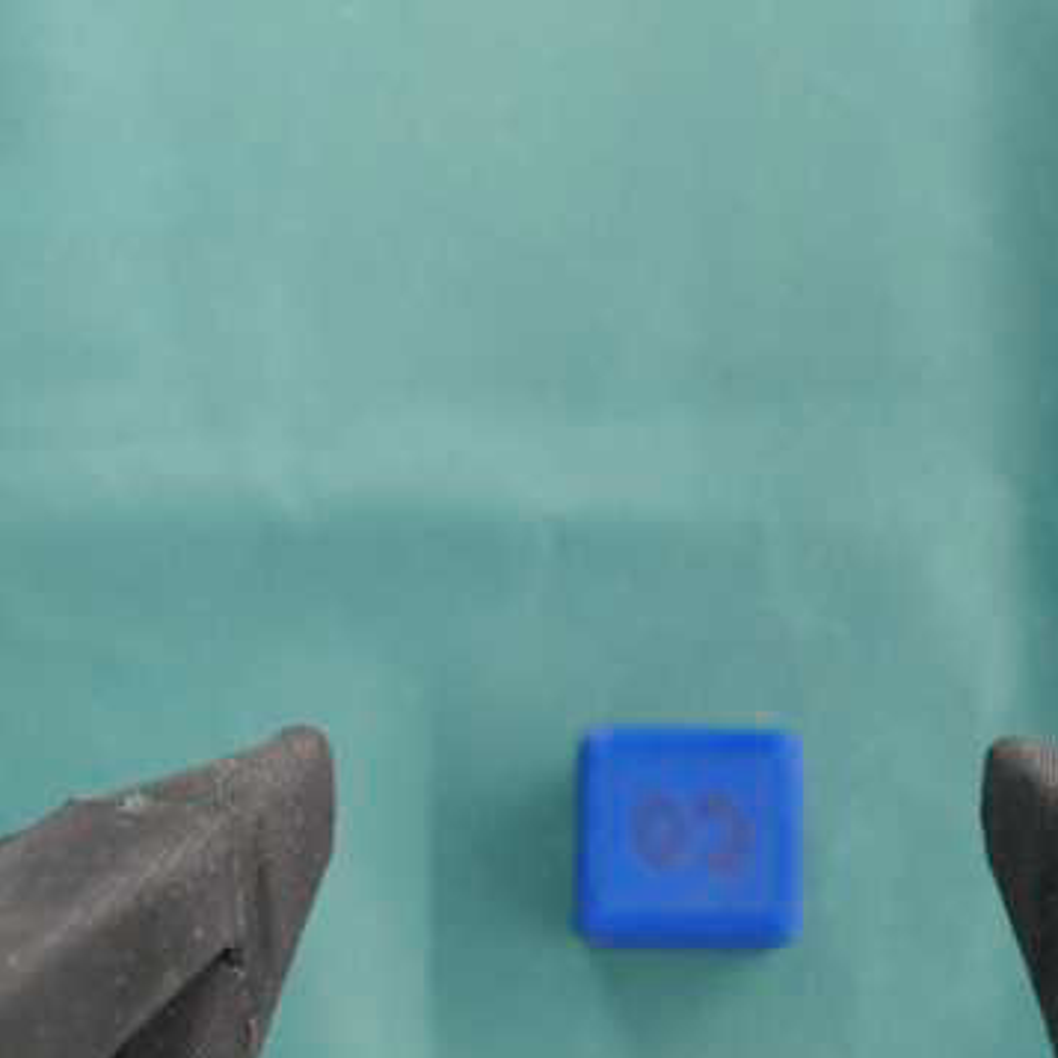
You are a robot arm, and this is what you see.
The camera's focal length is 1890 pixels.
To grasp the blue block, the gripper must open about 38 mm.
